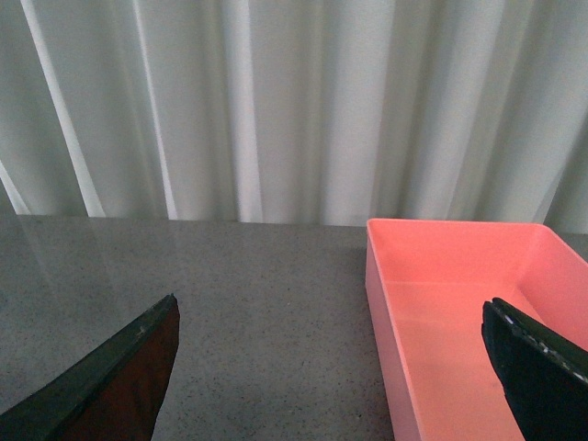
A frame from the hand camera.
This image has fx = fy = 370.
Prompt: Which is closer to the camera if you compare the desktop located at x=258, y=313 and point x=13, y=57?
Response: The desktop located at x=258, y=313

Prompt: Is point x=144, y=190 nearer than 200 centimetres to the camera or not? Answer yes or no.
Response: Yes

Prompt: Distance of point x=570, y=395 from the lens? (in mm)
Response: 71 millimetres

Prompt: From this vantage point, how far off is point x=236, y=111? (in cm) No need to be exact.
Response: 60 centimetres

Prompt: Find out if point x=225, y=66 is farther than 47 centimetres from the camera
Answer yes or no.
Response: Yes

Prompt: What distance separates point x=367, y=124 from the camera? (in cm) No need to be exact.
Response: 59 centimetres

